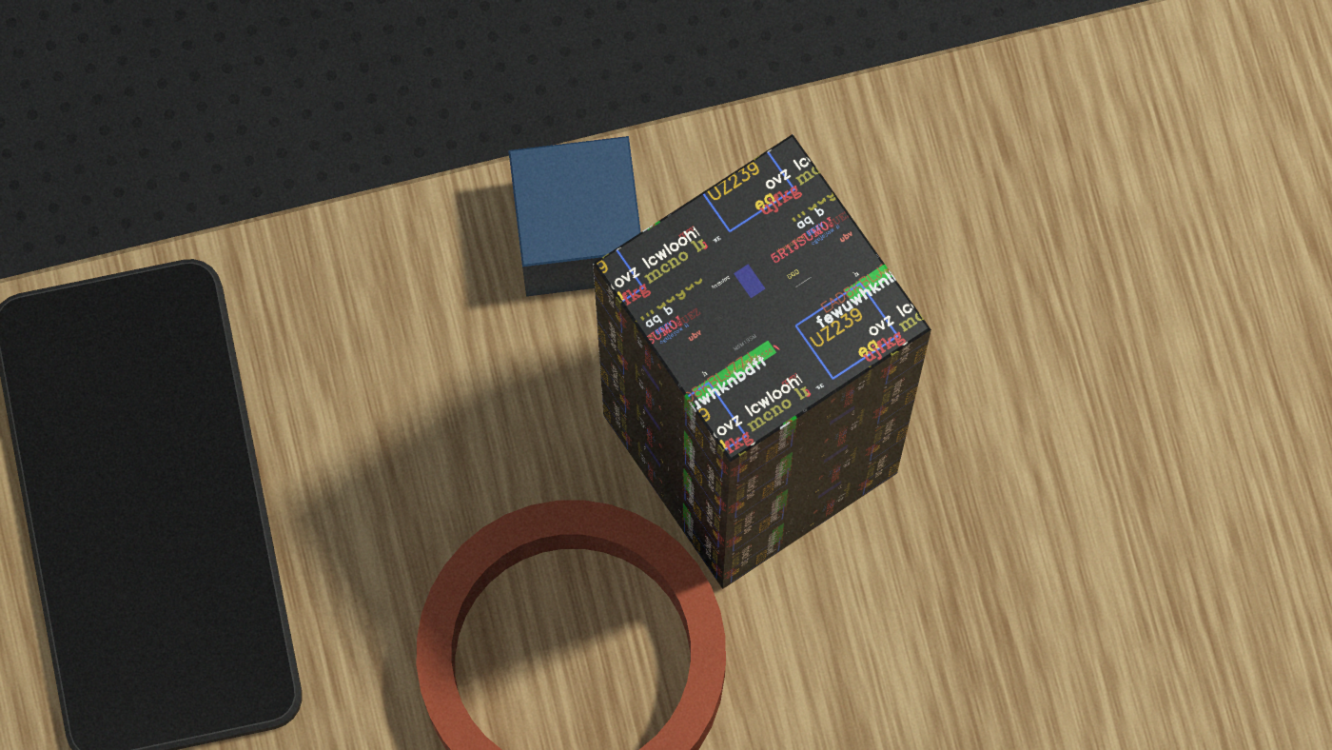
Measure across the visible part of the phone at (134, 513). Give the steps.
Real span ≈ 7.6 cm
Opposite edges: (30, 534), (261, 488)
Span in pixels = sqrt((261 - 30)^2 + (534 - 488)^2) = 236 px
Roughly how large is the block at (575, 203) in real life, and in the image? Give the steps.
Real span ≈ 5.0 cm
Opposite edges: (568, 143), (586, 288)
Span in pixels = sqrt((586 - 568)^2 + (288 - 143)^2) = 146 px
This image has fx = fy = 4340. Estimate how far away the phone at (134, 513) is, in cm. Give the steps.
Depth = focal length * real span / span in pixels = 4340 * 7.6 / 236 = 139.8 cm
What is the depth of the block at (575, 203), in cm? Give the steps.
Depth = focal length * real span / span in pixels = 4340 * 5.0 / 146 = 148.6 cm
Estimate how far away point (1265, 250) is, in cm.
143.0
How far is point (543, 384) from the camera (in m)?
1.420
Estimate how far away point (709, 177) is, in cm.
143.6
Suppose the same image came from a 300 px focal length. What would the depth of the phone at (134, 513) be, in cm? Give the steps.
Depth = focal length * real span / span in pixels = 300 * 7.6 / 236 = 9.7 cm
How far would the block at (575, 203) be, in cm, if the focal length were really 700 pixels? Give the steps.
Depth = focal length * real span / span in pixels = 700 * 5.0 / 146 = 24.0 cm
